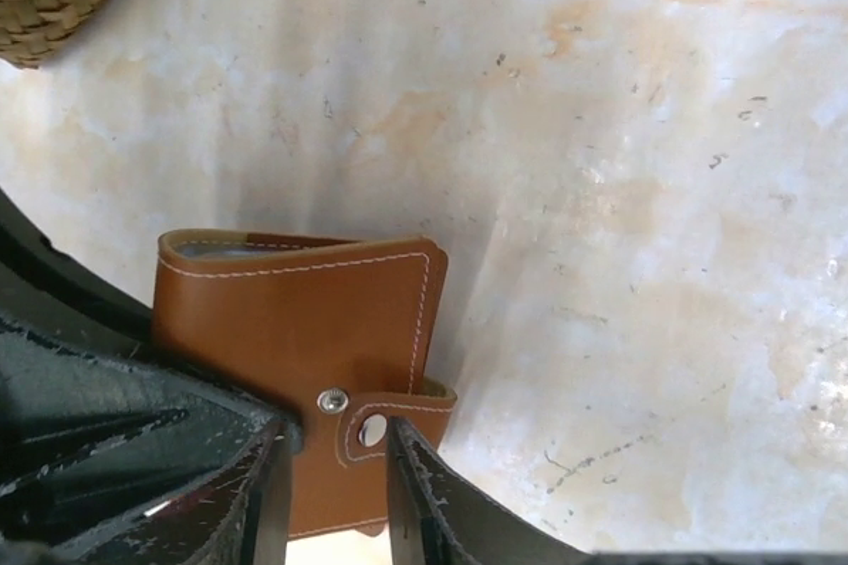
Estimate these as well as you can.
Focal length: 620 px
**Imagine arms parked at each side of the frame. Which arm, right or left, would need to stretch more to reach the wicker tray seen at 17,30?**
right

**For the slowest grab of the wicker tray seen at 17,30, should the gripper parked at the left or right edge of the picture be used?**
right

